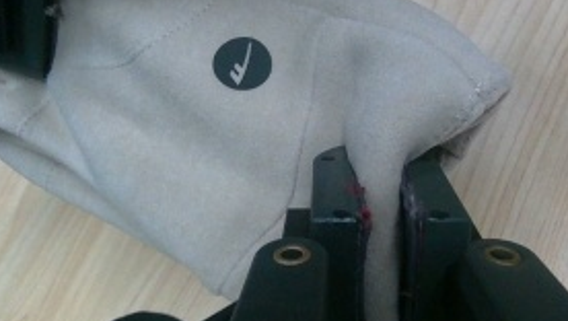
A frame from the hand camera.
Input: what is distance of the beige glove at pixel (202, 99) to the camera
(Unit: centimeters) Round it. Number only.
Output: 13
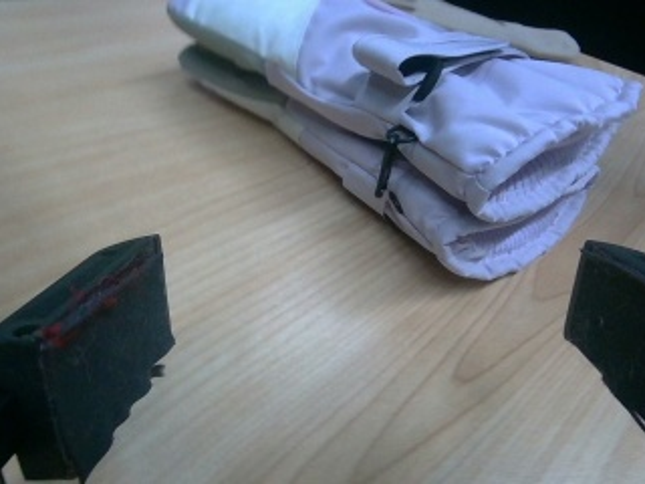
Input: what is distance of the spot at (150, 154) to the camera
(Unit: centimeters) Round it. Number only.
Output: 23
